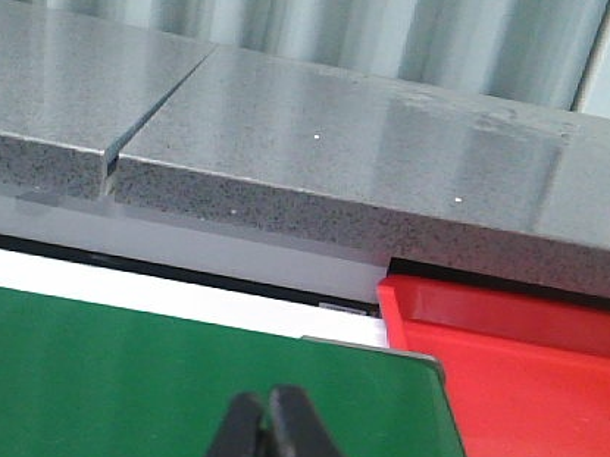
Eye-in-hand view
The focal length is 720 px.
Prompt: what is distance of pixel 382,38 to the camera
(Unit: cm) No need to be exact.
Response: Estimated at 108 centimetres.

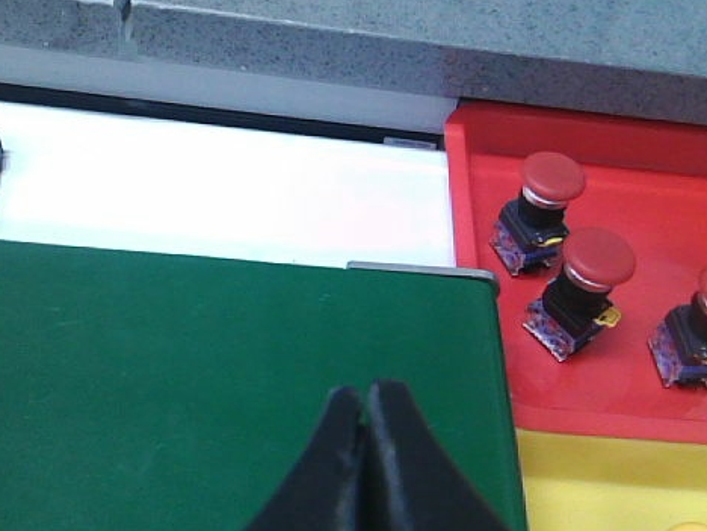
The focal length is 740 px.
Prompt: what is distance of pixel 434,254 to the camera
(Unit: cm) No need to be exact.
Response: Estimated at 48 centimetres.

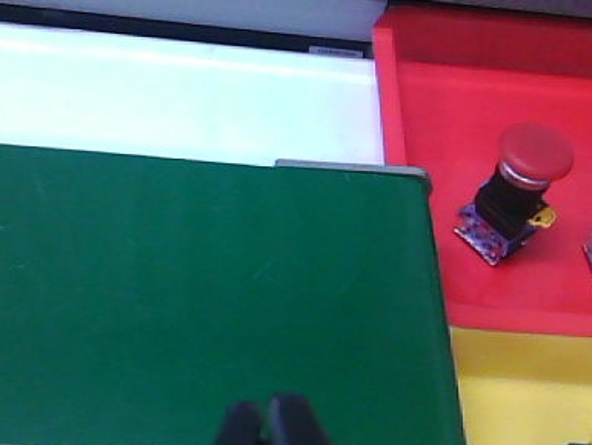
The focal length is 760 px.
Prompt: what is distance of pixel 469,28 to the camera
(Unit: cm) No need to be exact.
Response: Estimated at 51 centimetres.

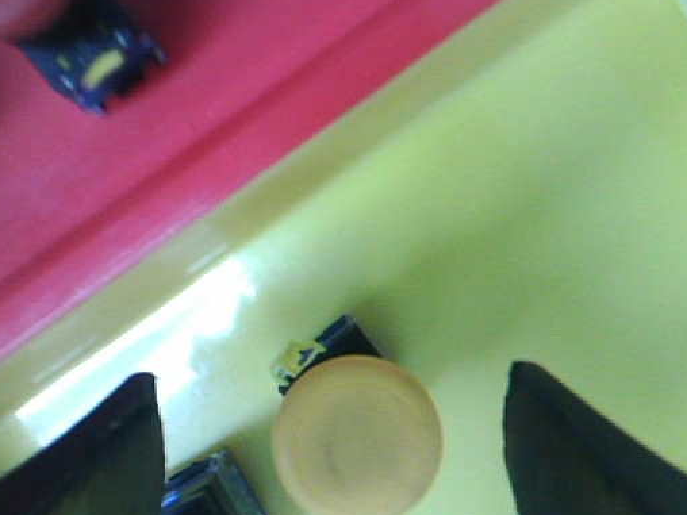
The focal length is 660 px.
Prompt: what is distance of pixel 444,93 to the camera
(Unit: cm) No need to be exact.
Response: Estimated at 22 centimetres.

